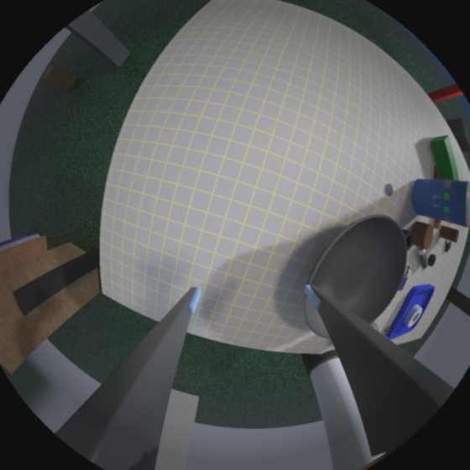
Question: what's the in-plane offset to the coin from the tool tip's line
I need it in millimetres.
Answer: Right: 217mm and up: 82mm

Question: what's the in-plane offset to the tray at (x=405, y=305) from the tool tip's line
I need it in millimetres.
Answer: Right: 368mm and down: 148mm

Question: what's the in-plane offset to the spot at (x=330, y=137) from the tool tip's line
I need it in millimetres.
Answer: Right: 106mm and up: 136mm

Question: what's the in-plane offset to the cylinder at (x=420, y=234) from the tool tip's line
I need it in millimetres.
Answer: Right: 303mm and up: 19mm

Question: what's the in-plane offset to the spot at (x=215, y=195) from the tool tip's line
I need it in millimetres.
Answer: Left: 35mm and up: 55mm

